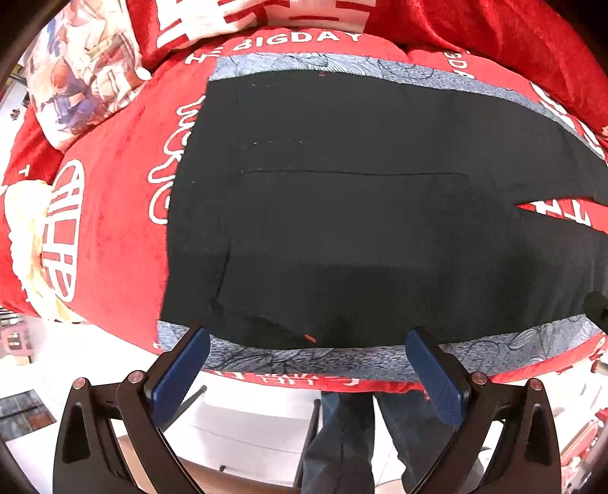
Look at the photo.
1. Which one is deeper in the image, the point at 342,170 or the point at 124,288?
the point at 124,288
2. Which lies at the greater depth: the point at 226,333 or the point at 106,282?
the point at 106,282
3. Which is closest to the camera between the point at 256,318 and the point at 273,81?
the point at 256,318
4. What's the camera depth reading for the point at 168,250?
19.3 centimeters
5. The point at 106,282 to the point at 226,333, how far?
20.3 centimeters
